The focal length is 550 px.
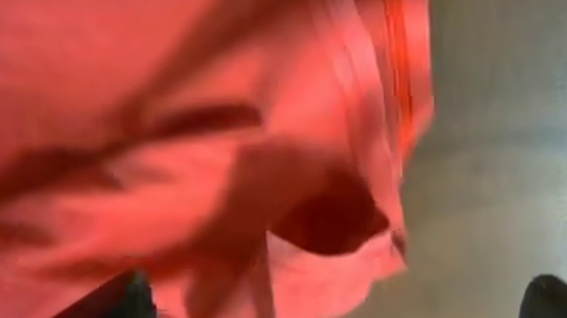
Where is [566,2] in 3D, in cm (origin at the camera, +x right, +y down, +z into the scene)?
(10.0, -5.5, 17.9)

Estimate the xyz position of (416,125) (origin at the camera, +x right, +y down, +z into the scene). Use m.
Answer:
(0.052, -0.013, 0.207)

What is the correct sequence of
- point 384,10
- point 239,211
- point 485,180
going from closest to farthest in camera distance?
1. point 384,10
2. point 485,180
3. point 239,211

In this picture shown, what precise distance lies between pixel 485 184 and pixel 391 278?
0.060 meters

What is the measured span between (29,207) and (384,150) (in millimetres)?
155

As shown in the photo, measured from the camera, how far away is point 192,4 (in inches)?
8.13

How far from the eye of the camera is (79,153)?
9.41 inches

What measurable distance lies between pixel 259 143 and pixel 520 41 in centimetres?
10.7

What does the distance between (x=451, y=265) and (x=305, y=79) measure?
101mm

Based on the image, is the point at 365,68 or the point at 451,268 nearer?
the point at 365,68

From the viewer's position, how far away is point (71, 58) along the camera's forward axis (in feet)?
0.745

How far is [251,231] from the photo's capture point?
0.236 meters

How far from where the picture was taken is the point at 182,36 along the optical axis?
0.696 feet

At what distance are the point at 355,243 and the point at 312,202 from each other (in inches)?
0.95

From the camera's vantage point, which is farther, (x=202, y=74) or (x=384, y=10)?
(x=202, y=74)

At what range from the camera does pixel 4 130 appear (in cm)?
24.5

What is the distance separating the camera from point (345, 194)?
0.222m

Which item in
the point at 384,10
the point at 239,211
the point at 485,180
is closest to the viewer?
the point at 384,10

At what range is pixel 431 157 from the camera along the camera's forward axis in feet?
0.700

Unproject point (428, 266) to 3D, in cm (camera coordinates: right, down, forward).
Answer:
(6.2, 4.6, 23.4)

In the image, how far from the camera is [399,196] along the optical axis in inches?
8.76

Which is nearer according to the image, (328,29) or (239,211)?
(328,29)

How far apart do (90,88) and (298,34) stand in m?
0.091
